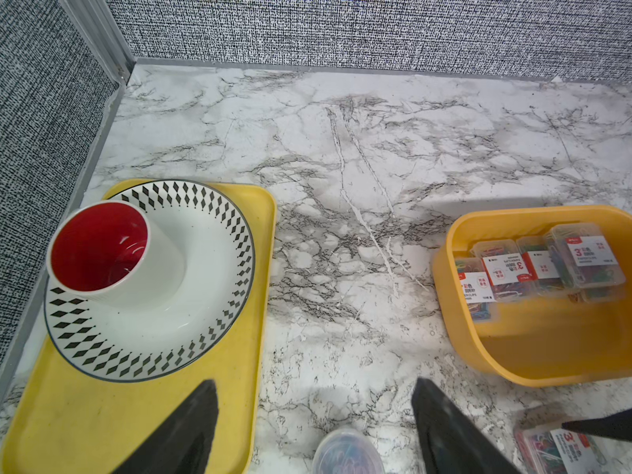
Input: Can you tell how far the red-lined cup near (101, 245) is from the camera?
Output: 0.253m.
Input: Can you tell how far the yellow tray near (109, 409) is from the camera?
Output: 0.246m.
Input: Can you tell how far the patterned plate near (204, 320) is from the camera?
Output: 0.274m.
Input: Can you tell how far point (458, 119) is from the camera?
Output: 0.432m.
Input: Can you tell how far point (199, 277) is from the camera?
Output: 0.294m.
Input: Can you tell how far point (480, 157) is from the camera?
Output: 0.403m.
